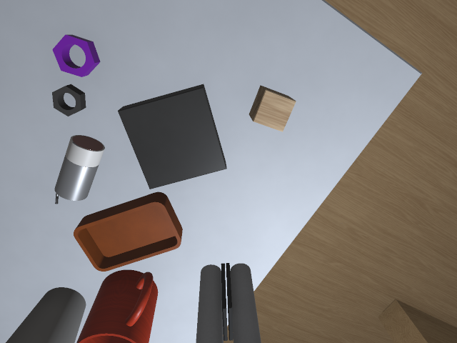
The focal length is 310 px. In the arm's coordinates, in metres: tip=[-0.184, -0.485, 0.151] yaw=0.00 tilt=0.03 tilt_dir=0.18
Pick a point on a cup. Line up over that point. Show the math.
Cup: at (52, 319)
Where the gripper would land: (216, 161)
Offset right in the picture ~ -0.196 m
Offset up in the picture ~ -0.171 m
Picture right, in the arm's axes = (cos(yaw), sin(yaw)) = (cos(0.00), sin(0.00)) = (1.000, 0.000)
Picture up, in the arm's axes = (-sin(yaw), cos(yaw)) = (0.000, 1.000)
Move = offset right * picture right + offset up * picture up = -0.196 * (1.000, 0.000) + (-0.171) * (0.000, 1.000) = (-0.196, -0.171) m
New position = tip + move = (-0.184, -0.485) + (-0.196, -0.171) = (-0.380, -0.656) m
Length of the move = sqrt((-0.196)**2 + (-0.171)**2) = 0.260 m
Lined up before the move (within 0.02 m)? 0.260 >= 0.02, so no
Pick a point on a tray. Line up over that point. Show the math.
Tray: at (129, 232)
Where the gripper would land: (216, 161)
Offset right in the picture ~ -0.108 m
Offset up in the picture ~ -0.094 m
Picture right, in the arm's axes = (cos(yaw), sin(yaw)) = (cos(0.00), sin(0.00)) = (1.000, 0.000)
Picture up, in the arm's axes = (-sin(yaw), cos(yaw)) = (0.000, 1.000)
Move = offset right * picture right + offset up * picture up = -0.108 * (1.000, 0.000) + (-0.094) * (0.000, 1.000) = (-0.108, -0.094) m
New position = tip + move = (-0.184, -0.485) + (-0.108, -0.094) = (-0.292, -0.579) m
Length of the move = sqrt((-0.108)**2 + (-0.094)**2) = 0.143 m
Lined up before the move (within 0.02 m)? 0.143 >= 0.02, so no
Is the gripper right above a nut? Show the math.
Nut: at (61, 101)
Where the gripper would land: (216, 161)
Offset right in the picture ~ -0.150 m
Offset up in the picture ~ 0.065 m
Picture right, in the arm's axes = (cos(yaw), sin(yaw)) = (cos(0.00), sin(0.00)) = (1.000, 0.000)
Picture up, in the arm's axes = (-sin(yaw), cos(yaw)) = (0.000, 1.000)
Move = offset right * picture right + offset up * picture up = -0.150 * (1.000, 0.000) + 0.065 * (0.000, 1.000) = (-0.150, 0.065) m
New position = tip + move = (-0.184, -0.485) + (-0.150, 0.065) = (-0.334, -0.420) m
Length of the move = sqrt((-0.150)**2 + 0.065**2) = 0.163 m
Lined up (within 0.02 m)? 0.163 >= 0.02, so no
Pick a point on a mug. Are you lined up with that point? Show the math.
Mug: at (119, 308)
Where the gripper would land: (216, 161)
Offset right in the picture ~ -0.115 m
Offset up in the picture ~ -0.153 m
Picture right, in the arm's axes = (cos(yaw), sin(yaw)) = (cos(0.00), sin(0.00)) = (1.000, 0.000)
Picture up, in the arm's axes = (-sin(yaw), cos(yaw)) = (0.000, 1.000)
Move = offset right * picture right + offset up * picture up = -0.115 * (1.000, 0.000) + (-0.153) * (0.000, 1.000) = (-0.115, -0.153) m
New position = tip + move = (-0.184, -0.485) + (-0.115, -0.153) = (-0.299, -0.638) m
Length of the move = sqrt((-0.115)**2 + (-0.153)**2) = 0.191 m
Lined up (within 0.02 m)? 0.191 >= 0.02, so no
